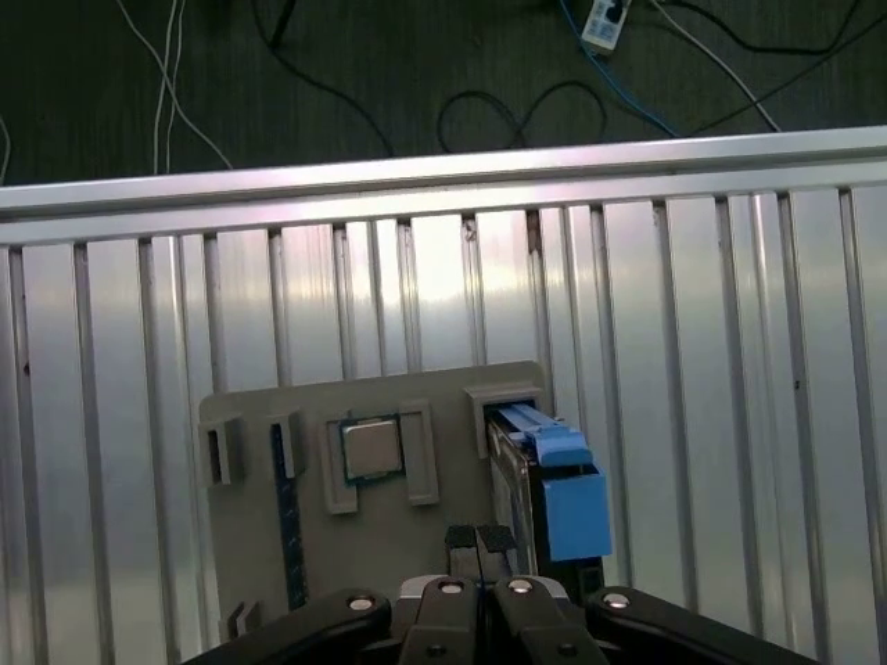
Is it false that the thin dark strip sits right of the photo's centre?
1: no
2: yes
2: yes
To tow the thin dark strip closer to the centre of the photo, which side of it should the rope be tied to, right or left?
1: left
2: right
2: right
